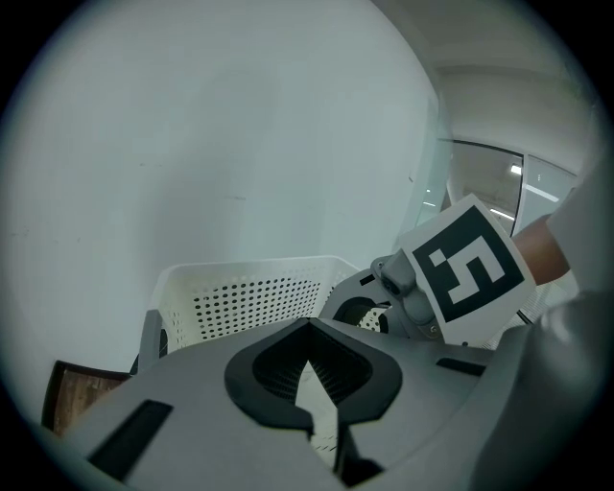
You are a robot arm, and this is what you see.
Measured from the camera, point [327, 282] is 37.1 cm away.
A straight line from point [403, 222] to point [374, 228] would be 42.8 cm long.
Relative to the camera, point [403, 222] sits at a depth of 104.5 cm.
In this image, the depth of point [263, 297] is roughly 27.7 cm.
The actual distance between point [233, 313] and point [327, 282] is close to 23.4 cm.
Going straight from point [371, 298] to point [338, 342] covers 6.5 cm.
The depth of point [371, 298] is 12.4 cm.
